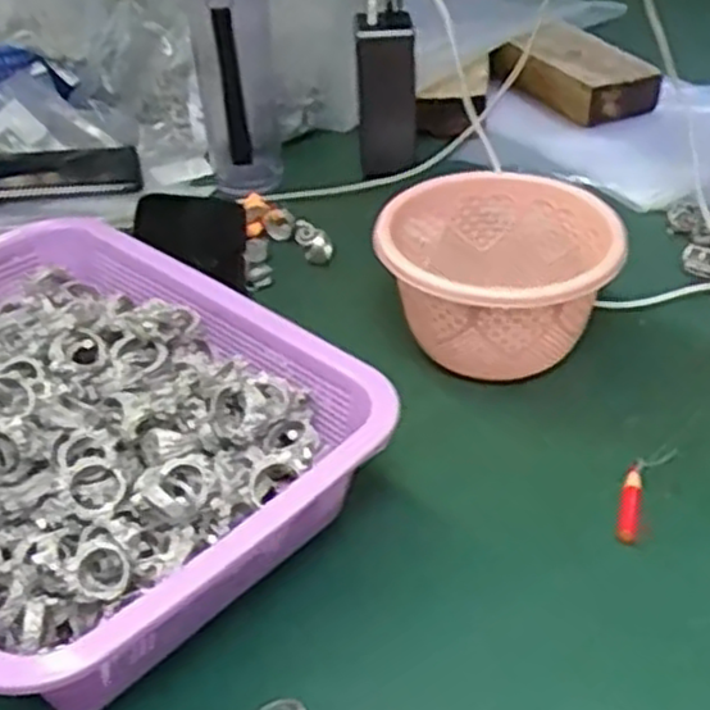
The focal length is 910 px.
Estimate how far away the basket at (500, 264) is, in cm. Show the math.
Endpoints: (373, 250), (628, 250)
Real size ~ 16.4 cm
Size in the image = 628 - 373 = 255 px
Depth = focal length * real size / size in the image = 910 * 16.4 / 255 = 58.5 cm
